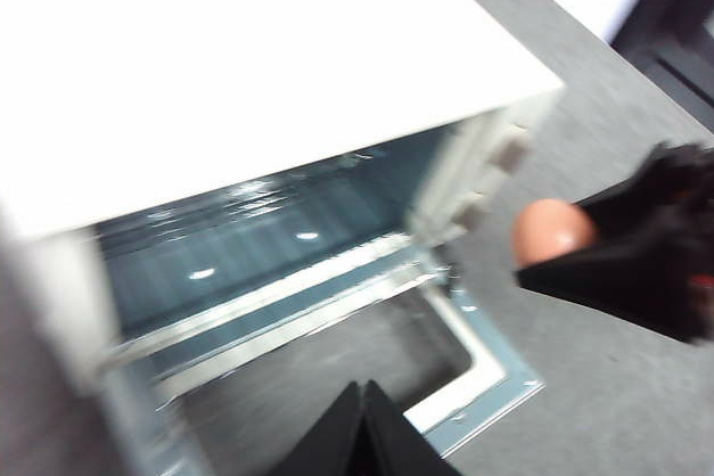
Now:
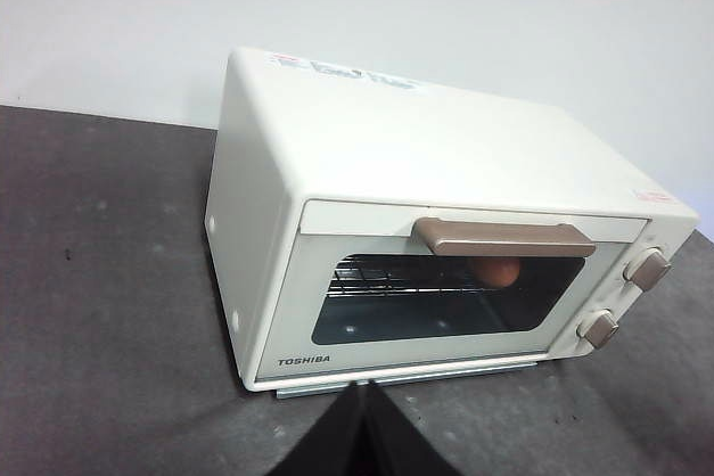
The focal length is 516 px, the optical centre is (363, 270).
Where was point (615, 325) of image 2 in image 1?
[486, 209]
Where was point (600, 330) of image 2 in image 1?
[473, 216]
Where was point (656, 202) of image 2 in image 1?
[512, 77]
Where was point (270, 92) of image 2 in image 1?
out of view
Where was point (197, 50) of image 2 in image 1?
out of view
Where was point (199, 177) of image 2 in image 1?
out of view
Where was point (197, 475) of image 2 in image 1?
out of view
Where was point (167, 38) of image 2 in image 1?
out of view
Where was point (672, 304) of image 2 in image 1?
[555, 133]
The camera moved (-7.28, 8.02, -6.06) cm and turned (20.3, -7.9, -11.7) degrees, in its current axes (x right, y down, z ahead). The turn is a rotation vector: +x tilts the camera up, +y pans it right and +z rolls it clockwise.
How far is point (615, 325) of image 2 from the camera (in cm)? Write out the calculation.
Same point in image 1: (486, 209)
Lens distortion: small
With the camera's turn undone = (486, 209) rotated by (-20.3, 7.9, 11.7) degrees = (561, 431)
Shift in y = 431 - 325 = 106 px
Pixels from centre = 431 - 270 = 161 px
Depth = (focal length × move down - pixels from centre × move ahead) / shift = (516 × 8.02 - 161 × (-6.06)) / 106 = (4138.32 - (-975.66)) / 106 = 5113.98 / 106 = 48.2 cm
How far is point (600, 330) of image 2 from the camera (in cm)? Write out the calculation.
Same point in image 1: (473, 216)
Lens distortion: small
With the camera's turn undone = (473, 216) rotated by (-20.3, 7.9, 11.7) degrees = (546, 436)
Shift in y = 436 - 330 = 106 px
Pixels from centre = 436 - 270 = 166 px
Depth = (focal length × move down - pixels from centre × move ahead) / shift = (516 × 8.02 - 166 × (-6.06)) / 106 = (4138.32 - (-1005.96)) / 106 = 5144.28 / 106 = 48.5 cm
